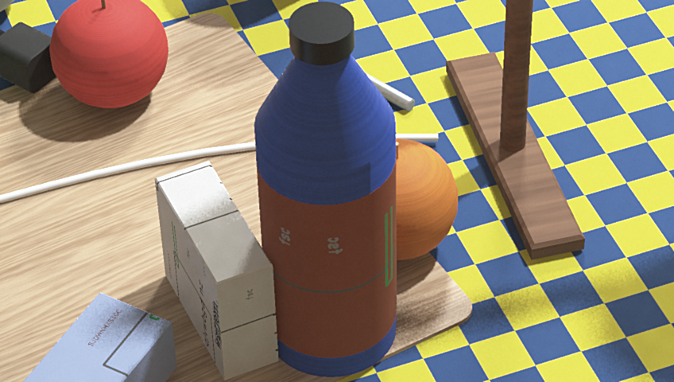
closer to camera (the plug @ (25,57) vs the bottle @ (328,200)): bottle
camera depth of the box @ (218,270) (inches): 41.2
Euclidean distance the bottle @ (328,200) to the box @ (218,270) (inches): 3.0
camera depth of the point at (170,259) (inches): 44.1
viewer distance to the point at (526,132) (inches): 47.5
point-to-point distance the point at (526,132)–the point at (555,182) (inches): 1.7
